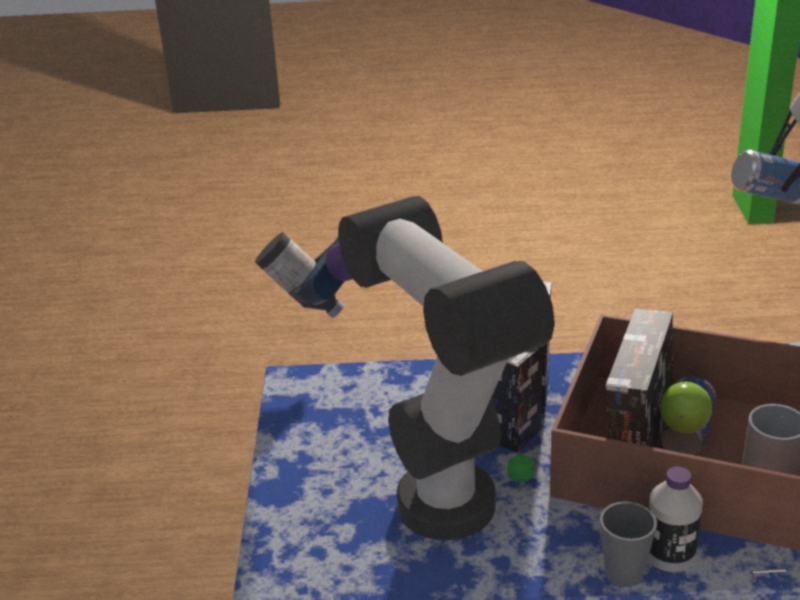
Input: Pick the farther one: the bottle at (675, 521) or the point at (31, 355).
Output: point at (31, 355)
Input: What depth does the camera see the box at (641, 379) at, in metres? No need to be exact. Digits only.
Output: 1.6
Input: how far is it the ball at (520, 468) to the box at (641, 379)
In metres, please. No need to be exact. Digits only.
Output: 0.2
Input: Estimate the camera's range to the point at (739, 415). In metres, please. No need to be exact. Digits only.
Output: 1.8
